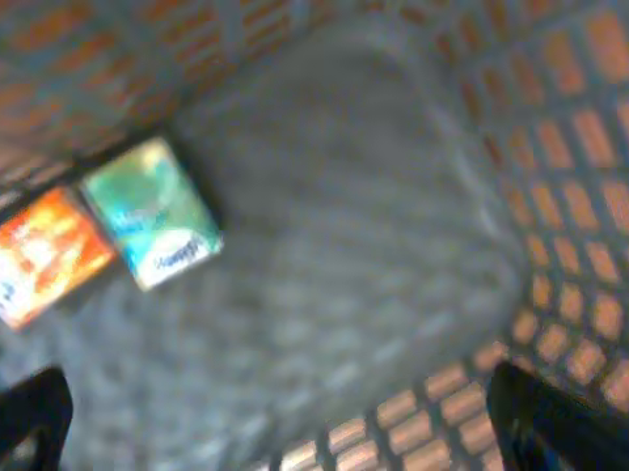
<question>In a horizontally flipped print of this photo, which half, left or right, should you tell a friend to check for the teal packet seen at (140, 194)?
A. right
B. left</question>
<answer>A.</answer>
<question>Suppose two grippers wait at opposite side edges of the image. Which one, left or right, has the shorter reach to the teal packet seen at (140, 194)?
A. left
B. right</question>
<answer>A.</answer>
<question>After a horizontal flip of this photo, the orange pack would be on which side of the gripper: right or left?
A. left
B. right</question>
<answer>B.</answer>
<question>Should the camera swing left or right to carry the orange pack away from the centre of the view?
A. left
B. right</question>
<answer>B.</answer>
